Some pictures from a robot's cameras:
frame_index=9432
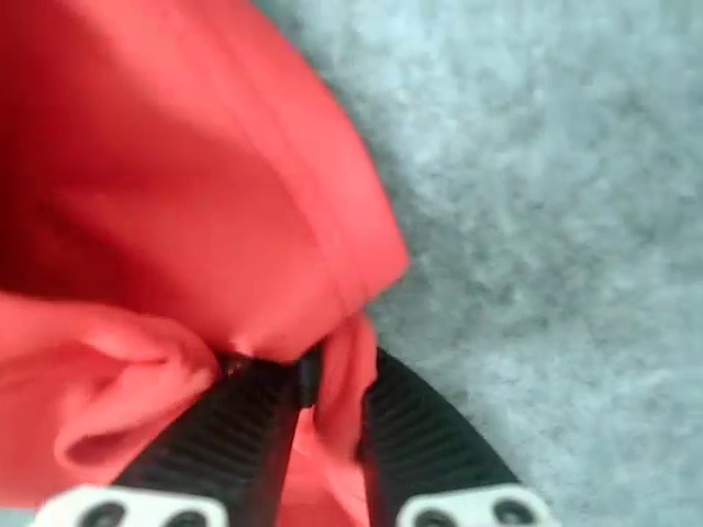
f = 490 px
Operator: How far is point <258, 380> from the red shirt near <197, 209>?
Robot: Approx. 39 millimetres
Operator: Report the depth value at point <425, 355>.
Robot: Approx. 127 millimetres
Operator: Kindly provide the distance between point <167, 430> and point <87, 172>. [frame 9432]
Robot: Approx. 51 millimetres
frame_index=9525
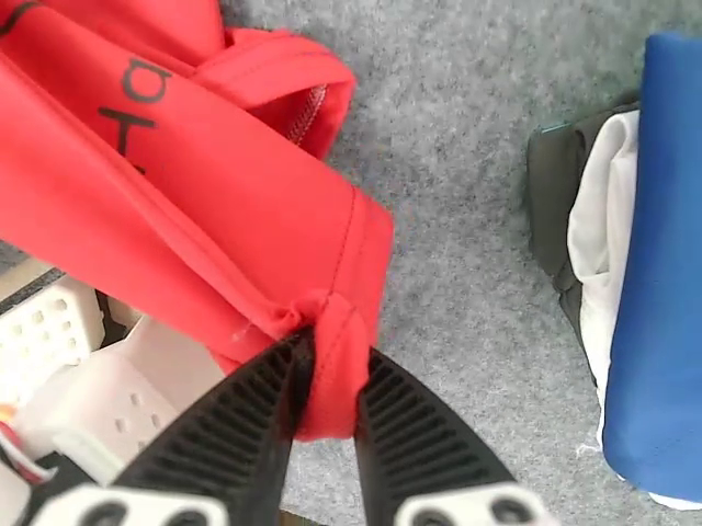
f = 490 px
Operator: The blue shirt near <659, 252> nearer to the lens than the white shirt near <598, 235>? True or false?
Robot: True
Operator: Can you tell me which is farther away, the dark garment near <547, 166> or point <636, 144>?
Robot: The dark garment near <547, 166>
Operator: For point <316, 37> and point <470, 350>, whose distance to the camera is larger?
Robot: Point <470, 350>
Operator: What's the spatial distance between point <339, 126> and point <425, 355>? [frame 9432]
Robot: Approx. 65 millimetres
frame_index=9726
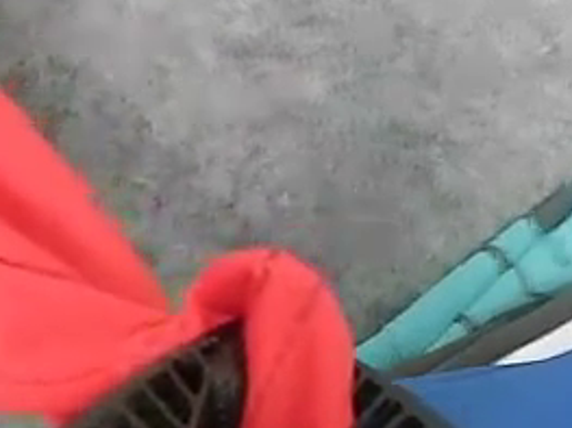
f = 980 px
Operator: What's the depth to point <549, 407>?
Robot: Approx. 226 millimetres
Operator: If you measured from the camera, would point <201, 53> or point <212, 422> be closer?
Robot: Point <212, 422>
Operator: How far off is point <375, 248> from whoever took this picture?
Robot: Approx. 279 millimetres
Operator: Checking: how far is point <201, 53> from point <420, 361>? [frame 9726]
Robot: Approx. 100 millimetres
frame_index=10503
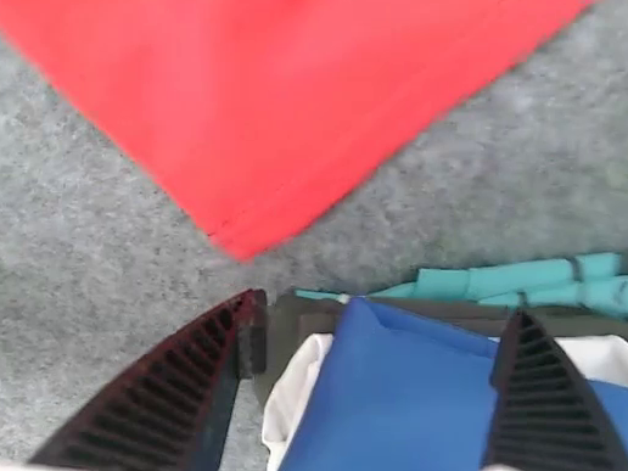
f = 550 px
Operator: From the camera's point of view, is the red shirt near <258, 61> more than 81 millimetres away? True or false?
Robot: True
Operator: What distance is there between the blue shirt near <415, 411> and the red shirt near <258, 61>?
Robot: Approx. 127 millimetres
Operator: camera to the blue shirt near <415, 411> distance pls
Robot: Approx. 175 millimetres
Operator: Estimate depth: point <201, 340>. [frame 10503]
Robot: Approx. 114 millimetres
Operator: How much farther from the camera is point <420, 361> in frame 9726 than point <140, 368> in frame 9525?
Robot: 111 millimetres
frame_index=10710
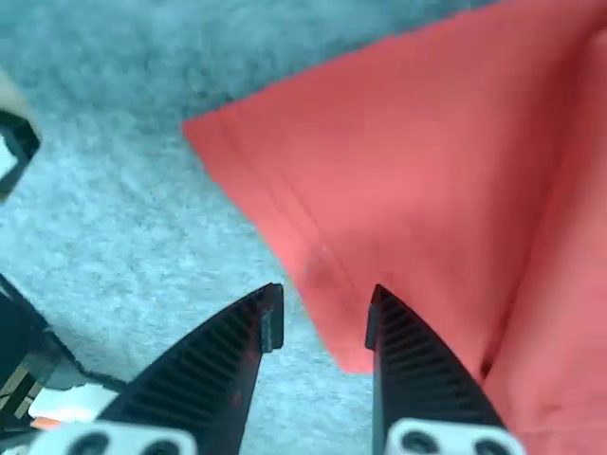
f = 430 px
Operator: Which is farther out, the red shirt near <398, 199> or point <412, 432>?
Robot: The red shirt near <398, 199>
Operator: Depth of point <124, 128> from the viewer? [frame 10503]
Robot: Approx. 197 millimetres
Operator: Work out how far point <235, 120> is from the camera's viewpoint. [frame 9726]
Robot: Approx. 262 millimetres
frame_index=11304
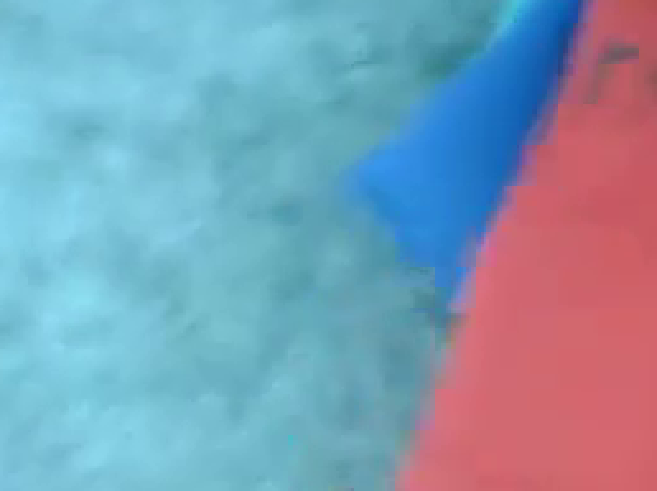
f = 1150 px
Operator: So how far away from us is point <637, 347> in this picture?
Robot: Approx. 186 millimetres
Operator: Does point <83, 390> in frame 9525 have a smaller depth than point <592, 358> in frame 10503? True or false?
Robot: True
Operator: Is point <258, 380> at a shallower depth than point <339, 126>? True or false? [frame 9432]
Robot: False
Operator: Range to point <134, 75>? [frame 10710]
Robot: Approx. 108 millimetres
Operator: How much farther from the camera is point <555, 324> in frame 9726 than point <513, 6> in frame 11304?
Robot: 37 millimetres
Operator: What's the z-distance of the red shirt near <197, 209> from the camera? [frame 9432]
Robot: Approx. 98 millimetres
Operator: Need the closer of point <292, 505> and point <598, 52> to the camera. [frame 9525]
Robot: Point <598, 52>
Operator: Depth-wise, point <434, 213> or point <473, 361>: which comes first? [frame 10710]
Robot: Point <434, 213>
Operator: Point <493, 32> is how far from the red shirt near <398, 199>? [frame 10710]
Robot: Approx. 47 millimetres
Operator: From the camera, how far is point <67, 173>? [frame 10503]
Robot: Approx. 205 millimetres
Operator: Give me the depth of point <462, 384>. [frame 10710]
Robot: Approx. 90 millimetres
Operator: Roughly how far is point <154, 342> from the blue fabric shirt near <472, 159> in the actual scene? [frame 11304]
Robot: Approx. 98 millimetres
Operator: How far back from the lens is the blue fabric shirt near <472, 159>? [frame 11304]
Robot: Approx. 193 millimetres
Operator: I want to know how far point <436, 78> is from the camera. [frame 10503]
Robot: Approx. 193 millimetres
